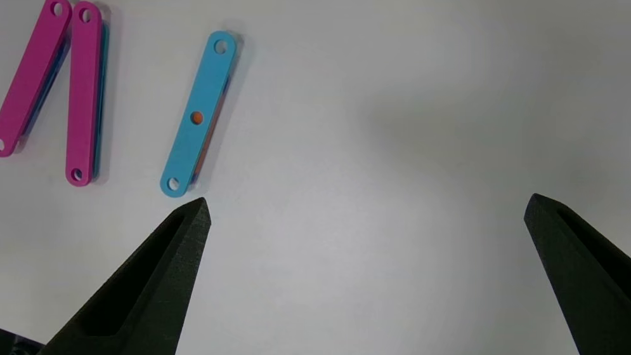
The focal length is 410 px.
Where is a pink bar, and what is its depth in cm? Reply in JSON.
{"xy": [46, 37], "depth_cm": 29.1}
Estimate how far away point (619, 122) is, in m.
0.262
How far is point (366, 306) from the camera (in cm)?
30.7
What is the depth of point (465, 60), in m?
0.268
